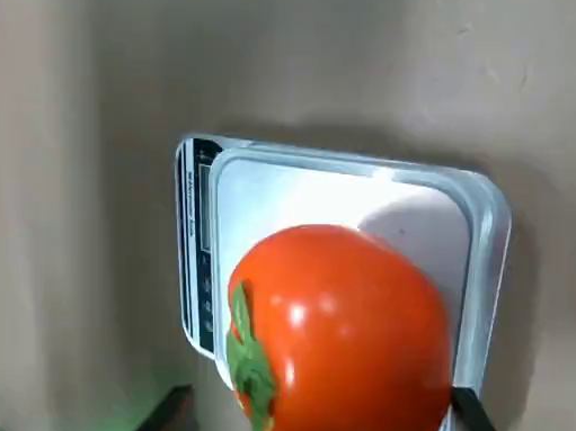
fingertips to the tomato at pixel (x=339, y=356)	3.7 cm
